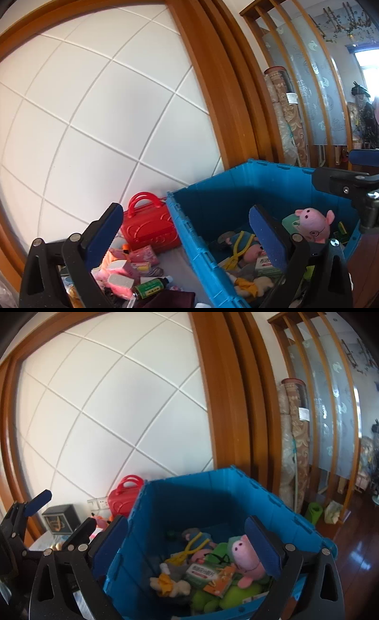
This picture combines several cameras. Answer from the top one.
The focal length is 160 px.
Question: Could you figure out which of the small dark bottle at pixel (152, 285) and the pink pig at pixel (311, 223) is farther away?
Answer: The small dark bottle

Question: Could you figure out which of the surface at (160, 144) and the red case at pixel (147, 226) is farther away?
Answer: The surface at (160, 144)

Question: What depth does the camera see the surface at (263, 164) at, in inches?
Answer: Approx. 22.6 in

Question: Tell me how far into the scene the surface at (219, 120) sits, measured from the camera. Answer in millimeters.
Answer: Approx. 791 mm

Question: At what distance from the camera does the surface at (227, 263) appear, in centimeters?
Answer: Approx. 41.3 cm

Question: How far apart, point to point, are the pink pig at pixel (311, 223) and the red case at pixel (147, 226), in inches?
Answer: Approx. 23.3 in

